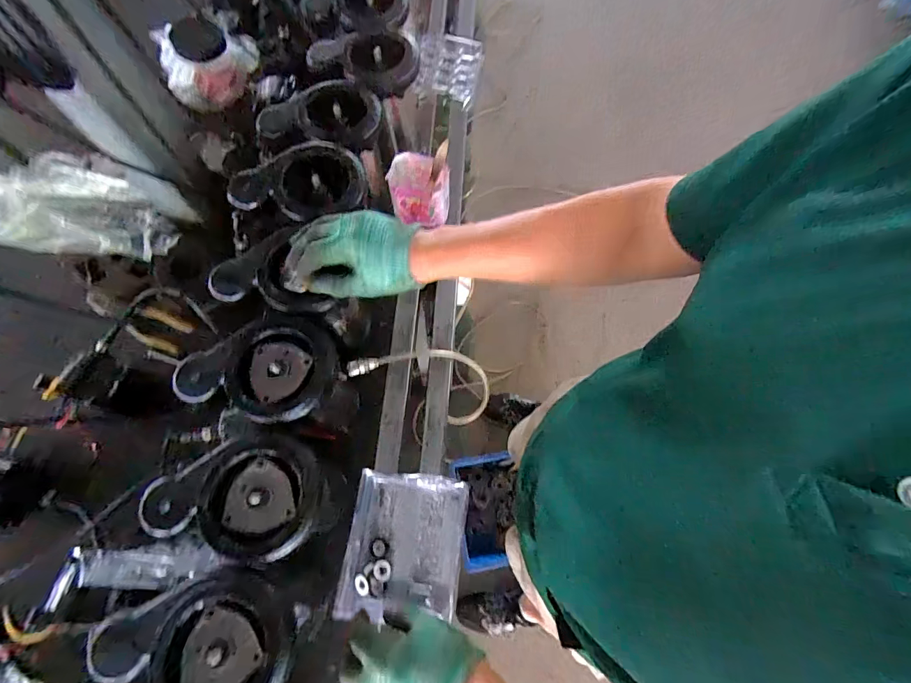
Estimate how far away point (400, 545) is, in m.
0.51
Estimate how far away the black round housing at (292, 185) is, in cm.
52.6
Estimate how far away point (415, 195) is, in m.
0.61
